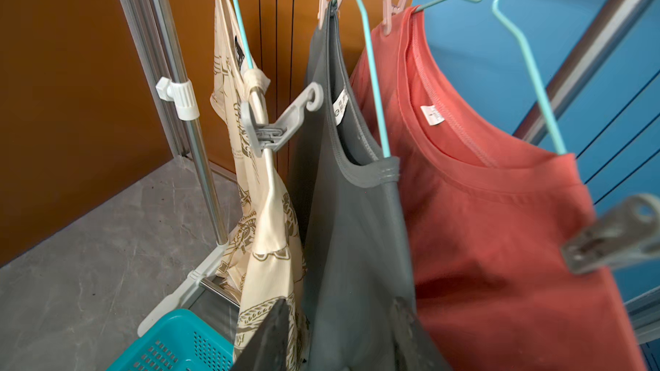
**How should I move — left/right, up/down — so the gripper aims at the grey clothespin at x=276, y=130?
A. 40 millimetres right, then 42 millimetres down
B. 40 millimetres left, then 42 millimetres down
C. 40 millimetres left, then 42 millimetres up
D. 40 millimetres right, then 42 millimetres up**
C

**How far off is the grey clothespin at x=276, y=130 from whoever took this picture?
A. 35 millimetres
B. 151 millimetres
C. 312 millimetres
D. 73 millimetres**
B

